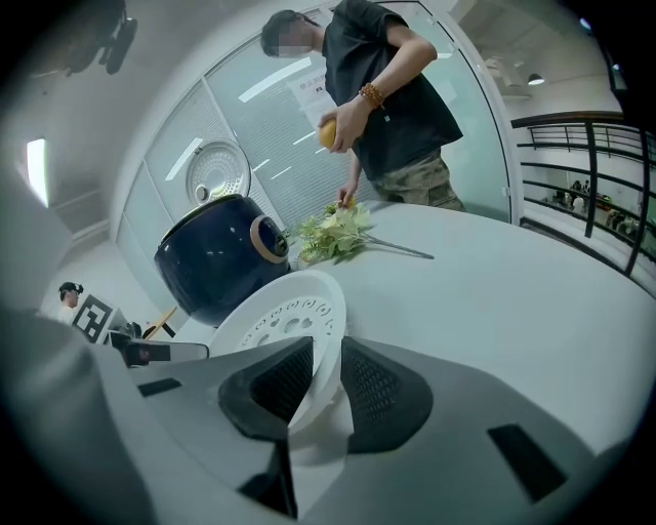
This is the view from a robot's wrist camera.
Q: Find the distance between the point at 399,257 and the camera. Roughly is fine. Spell it out.
A: Nine inches
Q: Give me the range from the camera to the point at 383,146. Roughly is fine. Spell it out.
A: Fifteen inches
Q: camera to the point at 319,254 distance pls
Roughly is fine. Spell it out.
A: Fourteen inches
Q: The point at 280,173 is how far from the point at 261,224? Roughly is fine. Spell it out.
A: Thirty-six inches
Q: Is the point at 280,173 nearer the camera than the point at 396,203, or is it the reverse?
A: The point at 396,203
